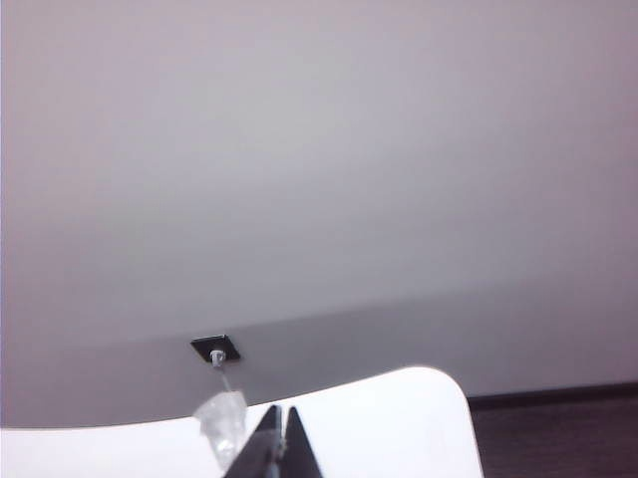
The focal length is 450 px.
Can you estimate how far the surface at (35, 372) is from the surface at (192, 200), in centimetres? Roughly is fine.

75 centimetres

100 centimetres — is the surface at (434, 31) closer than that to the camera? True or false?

true

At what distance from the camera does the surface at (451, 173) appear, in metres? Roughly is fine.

0.70 metres

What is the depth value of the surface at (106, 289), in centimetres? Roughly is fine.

93 centimetres

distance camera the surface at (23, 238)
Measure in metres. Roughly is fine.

0.85 metres

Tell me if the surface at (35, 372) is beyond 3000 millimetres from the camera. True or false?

false

